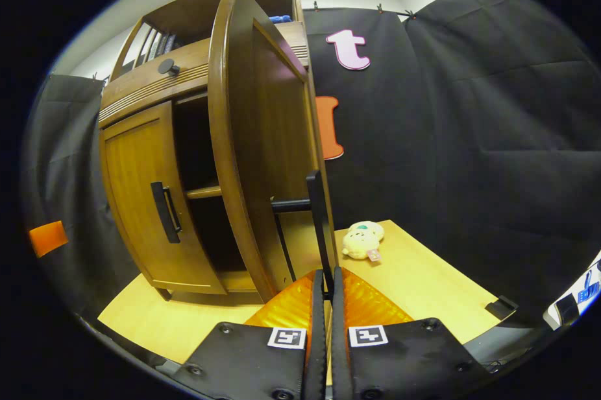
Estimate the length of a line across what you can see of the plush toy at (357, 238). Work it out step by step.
Physical size ≈ 14.3 cm
Edge pixels: (343, 237), (380, 242)
Size in the image = √((380 − 343)² + (242 − 237)²) = 37 px
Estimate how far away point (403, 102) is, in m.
0.934
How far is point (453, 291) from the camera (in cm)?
41.1
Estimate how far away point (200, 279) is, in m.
0.403
